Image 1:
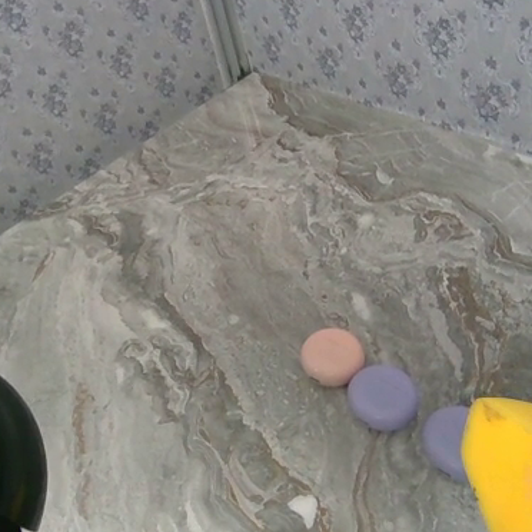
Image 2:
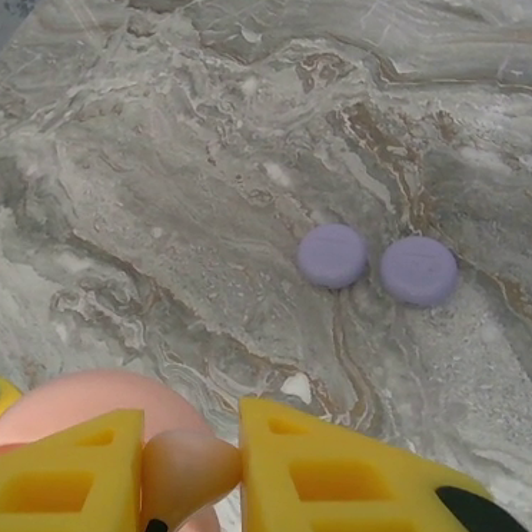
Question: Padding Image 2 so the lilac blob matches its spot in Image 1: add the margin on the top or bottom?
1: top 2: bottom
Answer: 1

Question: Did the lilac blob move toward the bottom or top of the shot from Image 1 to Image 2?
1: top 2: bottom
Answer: 1

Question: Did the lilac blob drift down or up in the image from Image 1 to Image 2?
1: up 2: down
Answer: 1

